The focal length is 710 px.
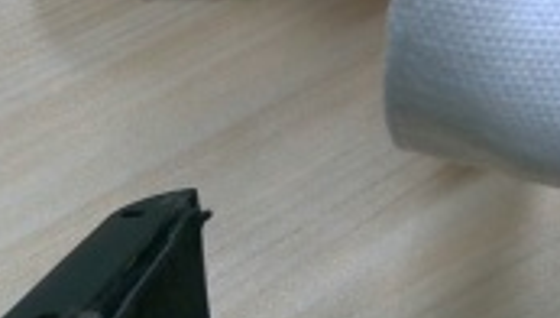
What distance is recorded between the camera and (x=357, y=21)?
15.6 centimetres

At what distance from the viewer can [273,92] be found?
15.1 cm

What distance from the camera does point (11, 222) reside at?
14.7 cm

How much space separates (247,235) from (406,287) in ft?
0.104

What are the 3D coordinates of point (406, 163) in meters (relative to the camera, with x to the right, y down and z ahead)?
(0.025, 0.001, 0.138)

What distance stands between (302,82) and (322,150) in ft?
0.057

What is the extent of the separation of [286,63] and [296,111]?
0.013 m

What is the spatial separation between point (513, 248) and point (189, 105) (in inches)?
2.86

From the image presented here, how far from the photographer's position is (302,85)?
150mm

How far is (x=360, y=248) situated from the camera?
0.431 feet

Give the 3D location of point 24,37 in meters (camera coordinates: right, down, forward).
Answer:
(-0.056, -0.027, 0.169)

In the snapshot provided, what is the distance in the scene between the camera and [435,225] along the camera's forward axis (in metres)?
0.131

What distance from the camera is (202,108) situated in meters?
0.152

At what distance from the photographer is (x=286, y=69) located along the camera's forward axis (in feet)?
0.502

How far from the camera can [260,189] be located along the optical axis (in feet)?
0.461

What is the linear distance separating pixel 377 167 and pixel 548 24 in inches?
2.90

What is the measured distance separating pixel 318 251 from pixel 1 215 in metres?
0.063

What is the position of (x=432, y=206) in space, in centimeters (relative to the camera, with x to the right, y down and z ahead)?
(2.9, 0.9, 13.3)
